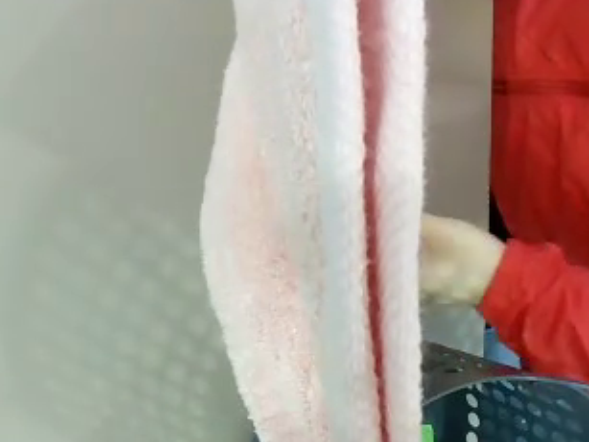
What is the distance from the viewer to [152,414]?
20.82 inches

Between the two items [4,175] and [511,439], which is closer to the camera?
[4,175]

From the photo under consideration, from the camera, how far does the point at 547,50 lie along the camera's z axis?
520 mm

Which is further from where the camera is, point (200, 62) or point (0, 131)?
point (200, 62)

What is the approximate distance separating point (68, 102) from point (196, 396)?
248 millimetres

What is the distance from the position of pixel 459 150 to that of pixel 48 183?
341 millimetres

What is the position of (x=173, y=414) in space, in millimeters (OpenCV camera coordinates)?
(-99, 152, 535)

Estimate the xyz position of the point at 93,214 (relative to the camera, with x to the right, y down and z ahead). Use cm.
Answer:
(-14.7, -0.7, 49.4)

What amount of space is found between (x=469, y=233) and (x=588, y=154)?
11.4 cm

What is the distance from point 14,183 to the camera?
18.51 inches

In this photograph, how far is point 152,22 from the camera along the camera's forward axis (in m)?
0.49

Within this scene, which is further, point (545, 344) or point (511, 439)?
point (511, 439)

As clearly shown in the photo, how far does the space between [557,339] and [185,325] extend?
28.0 cm

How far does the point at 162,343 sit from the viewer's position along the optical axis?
52.5cm

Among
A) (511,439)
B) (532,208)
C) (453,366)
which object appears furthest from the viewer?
(532,208)

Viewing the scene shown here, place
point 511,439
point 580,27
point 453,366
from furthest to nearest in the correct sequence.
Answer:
point 511,439, point 580,27, point 453,366

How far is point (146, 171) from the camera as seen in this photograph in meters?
0.50

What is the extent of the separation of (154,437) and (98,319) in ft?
0.35

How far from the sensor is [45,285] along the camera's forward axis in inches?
19.19

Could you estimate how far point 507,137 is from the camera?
59.7 cm

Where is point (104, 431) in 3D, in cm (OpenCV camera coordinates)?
(-15.3, 16.2, 51.7)

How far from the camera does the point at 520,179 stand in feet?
1.95

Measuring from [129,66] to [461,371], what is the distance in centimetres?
31.4
